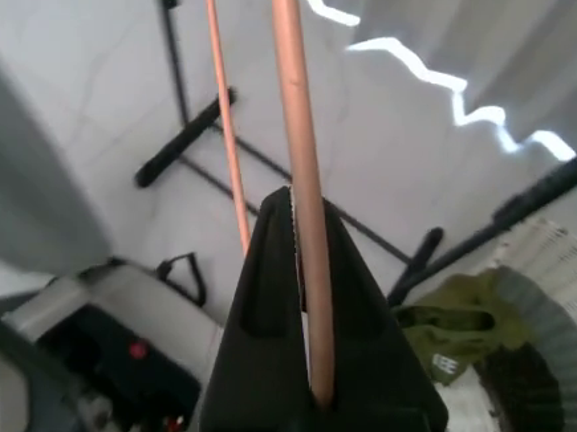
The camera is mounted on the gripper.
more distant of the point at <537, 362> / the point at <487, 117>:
The point at <487, 117>
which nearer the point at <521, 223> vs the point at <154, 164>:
The point at <521, 223>
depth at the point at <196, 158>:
120.3 centimetres
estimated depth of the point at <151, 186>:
115.4 centimetres
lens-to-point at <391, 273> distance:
113.5 centimetres
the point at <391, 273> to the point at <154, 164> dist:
69.1 centimetres
